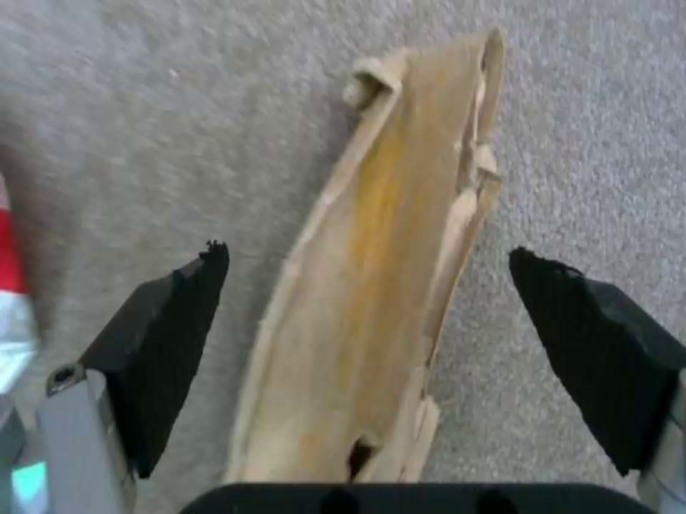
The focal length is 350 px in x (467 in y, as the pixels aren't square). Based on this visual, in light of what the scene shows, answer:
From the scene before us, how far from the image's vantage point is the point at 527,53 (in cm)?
18.9

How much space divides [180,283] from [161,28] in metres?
0.120

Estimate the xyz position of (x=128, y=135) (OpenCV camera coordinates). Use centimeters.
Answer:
(-9.8, -4.3, 15.8)

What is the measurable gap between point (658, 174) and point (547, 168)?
0.220 ft

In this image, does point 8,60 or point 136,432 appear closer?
point 136,432

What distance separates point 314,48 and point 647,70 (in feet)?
0.622

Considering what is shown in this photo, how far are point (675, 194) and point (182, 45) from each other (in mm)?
267

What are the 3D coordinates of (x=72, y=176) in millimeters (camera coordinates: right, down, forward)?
(-121, -27, 153)

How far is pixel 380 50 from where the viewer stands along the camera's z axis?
17.8 cm

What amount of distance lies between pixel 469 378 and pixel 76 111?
205mm

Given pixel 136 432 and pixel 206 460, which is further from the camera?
pixel 206 460

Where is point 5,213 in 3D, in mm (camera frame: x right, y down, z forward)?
(-139, -14, 142)

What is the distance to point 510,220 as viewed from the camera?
177 mm

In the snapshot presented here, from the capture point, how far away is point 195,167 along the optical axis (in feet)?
0.525

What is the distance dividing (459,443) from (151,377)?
13.6cm

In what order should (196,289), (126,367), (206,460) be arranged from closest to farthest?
(126,367), (196,289), (206,460)

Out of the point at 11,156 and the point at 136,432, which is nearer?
the point at 136,432

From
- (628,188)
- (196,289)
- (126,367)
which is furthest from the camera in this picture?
(628,188)

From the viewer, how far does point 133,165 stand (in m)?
0.157

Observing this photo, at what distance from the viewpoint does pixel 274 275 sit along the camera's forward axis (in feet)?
0.522

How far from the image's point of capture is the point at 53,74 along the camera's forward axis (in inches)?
6.17

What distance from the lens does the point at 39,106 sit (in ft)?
0.507

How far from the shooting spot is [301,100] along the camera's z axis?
0.556 ft
